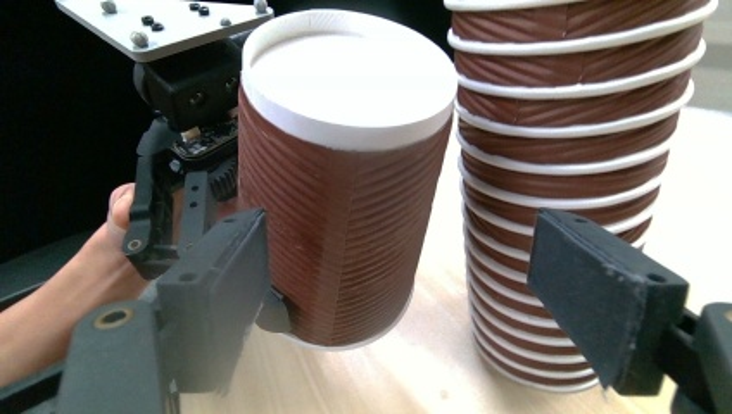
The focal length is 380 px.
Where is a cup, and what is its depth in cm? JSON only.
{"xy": [349, 81], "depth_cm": 10.6}
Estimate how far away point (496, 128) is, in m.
0.142
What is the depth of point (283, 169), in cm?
10.1
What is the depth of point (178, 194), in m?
0.184
